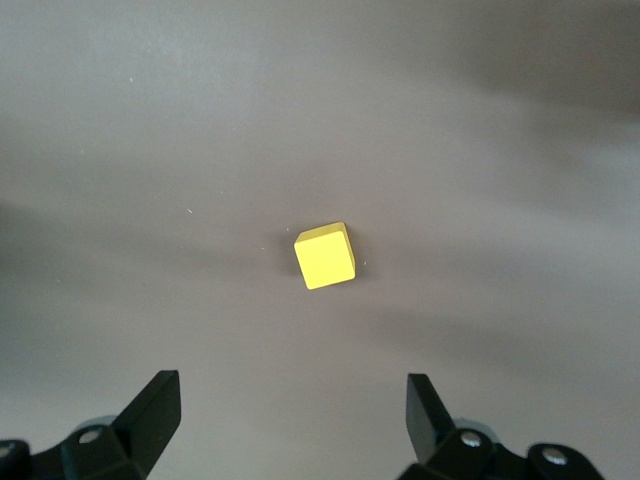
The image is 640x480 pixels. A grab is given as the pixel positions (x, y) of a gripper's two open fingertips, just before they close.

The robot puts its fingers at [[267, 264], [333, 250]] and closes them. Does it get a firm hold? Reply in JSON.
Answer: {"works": false, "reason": "finger_hits_object"}

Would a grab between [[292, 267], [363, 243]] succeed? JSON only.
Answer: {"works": true}

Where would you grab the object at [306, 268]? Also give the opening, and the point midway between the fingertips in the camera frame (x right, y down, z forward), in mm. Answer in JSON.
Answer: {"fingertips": [[293, 261], [359, 243]], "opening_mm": 70, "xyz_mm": [4, 11, 398]}

